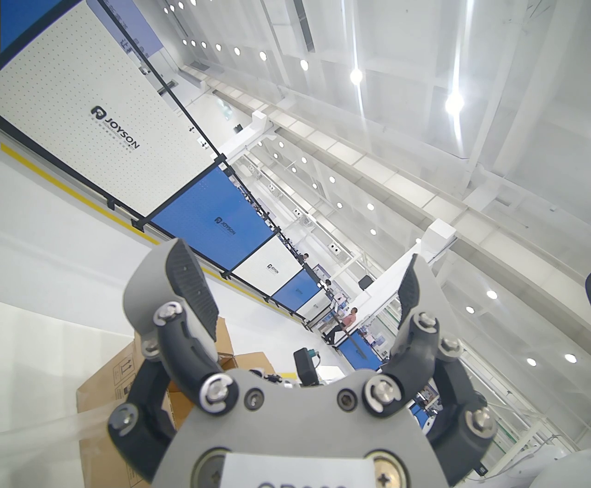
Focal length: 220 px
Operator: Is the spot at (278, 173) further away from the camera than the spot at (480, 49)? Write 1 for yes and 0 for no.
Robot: 1
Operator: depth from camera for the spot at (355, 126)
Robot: 9.60 meters
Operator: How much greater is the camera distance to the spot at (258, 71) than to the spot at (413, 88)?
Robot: 4.66 meters
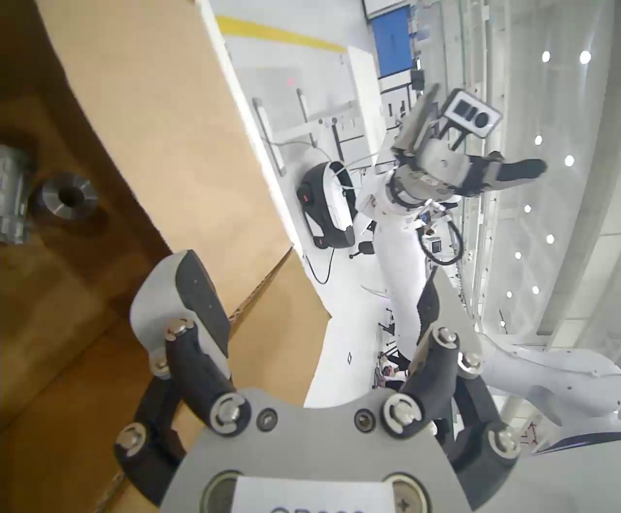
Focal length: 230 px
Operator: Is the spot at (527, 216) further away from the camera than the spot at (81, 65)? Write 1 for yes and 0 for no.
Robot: 1
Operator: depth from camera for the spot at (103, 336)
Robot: 0.22 meters
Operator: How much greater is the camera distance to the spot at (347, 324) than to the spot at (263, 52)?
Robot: 1.23 meters
